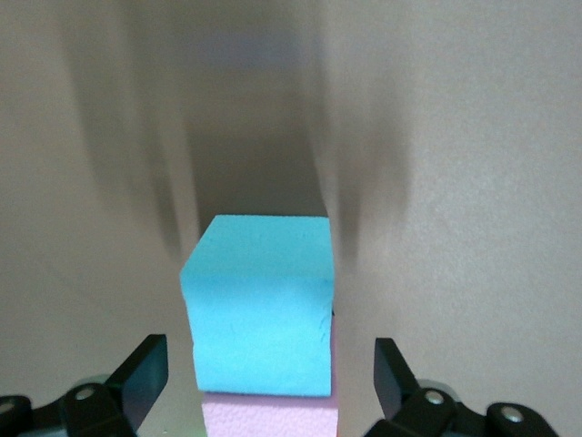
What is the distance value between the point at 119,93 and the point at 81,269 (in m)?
0.118

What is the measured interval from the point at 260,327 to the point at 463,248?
106 mm

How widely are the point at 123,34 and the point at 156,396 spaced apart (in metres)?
0.160

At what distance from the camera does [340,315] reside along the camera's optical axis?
201 mm

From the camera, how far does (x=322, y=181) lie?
0.172 m

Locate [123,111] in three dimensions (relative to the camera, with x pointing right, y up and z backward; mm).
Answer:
(-86, 56, -176)

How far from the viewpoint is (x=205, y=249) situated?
0.151 metres

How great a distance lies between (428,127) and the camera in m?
0.153

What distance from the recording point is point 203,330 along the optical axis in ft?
0.465

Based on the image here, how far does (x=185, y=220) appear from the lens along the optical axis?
0.641 ft

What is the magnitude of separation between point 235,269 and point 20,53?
15.8 centimetres

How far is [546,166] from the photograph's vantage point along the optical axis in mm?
150

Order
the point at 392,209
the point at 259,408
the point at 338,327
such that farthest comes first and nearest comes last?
the point at 338,327, the point at 392,209, the point at 259,408

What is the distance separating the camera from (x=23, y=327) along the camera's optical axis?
25.2 centimetres

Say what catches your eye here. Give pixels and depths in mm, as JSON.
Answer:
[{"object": "pink block", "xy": [269, 420], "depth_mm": 152}, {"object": "brown table", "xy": [473, 182], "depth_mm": 159}, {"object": "light blue block", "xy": [261, 305], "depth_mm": 134}]

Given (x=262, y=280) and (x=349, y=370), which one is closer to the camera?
(x=262, y=280)

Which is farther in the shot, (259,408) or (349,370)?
(349,370)

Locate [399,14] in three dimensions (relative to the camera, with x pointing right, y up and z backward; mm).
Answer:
(42, 82, -138)
